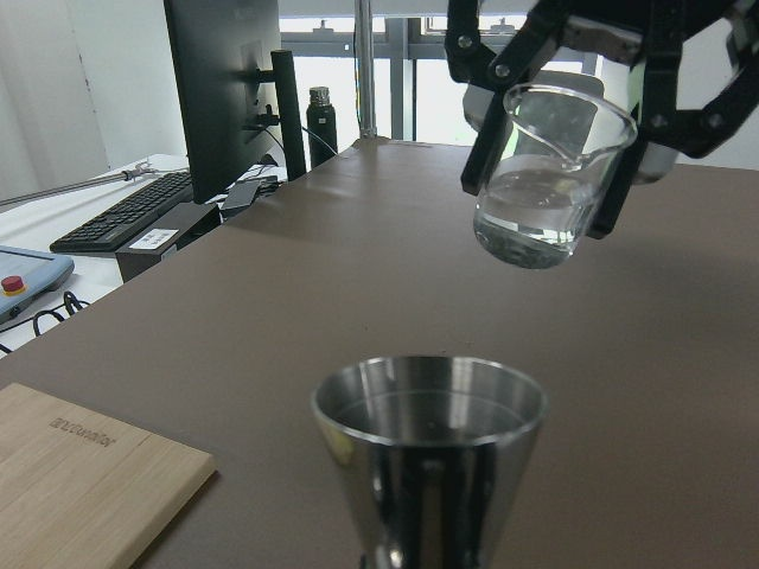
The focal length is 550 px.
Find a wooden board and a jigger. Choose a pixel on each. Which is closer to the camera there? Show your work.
Wooden board: at (93, 485), depth ≈ 41.6 cm
Jigger: at (428, 433), depth ≈ 17.1 cm
Comparison: 17.1 < 41.6
Closer: jigger
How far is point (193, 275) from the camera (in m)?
0.746
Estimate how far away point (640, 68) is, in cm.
20.5
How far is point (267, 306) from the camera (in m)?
0.673
